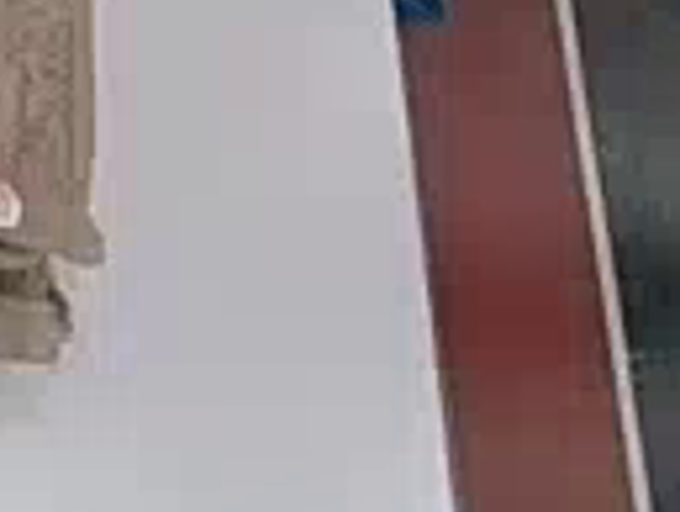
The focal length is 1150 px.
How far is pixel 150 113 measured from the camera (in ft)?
1.13

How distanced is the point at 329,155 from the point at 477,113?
215.9 centimetres

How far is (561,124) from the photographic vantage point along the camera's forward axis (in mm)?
2956

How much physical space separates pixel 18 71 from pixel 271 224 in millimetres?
129

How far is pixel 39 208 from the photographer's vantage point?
0.27 metres

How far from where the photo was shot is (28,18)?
0.28 metres

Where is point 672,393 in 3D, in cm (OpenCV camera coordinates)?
(92.4, 37.7, 333.8)

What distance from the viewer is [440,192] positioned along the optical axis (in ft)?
7.70

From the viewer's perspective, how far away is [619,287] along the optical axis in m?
3.13

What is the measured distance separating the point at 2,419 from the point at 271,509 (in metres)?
0.11

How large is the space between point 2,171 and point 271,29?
16.0 cm

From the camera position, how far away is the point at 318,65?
42.3 cm

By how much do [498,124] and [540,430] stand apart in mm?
685

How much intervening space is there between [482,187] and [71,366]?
2245 millimetres

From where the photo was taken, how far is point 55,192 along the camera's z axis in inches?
10.85

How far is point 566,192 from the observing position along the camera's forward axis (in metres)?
2.92

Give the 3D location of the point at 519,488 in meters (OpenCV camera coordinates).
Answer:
(0.365, 0.475, 2.462)

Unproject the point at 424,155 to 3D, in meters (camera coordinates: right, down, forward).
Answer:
(0.164, -0.204, 2.308)
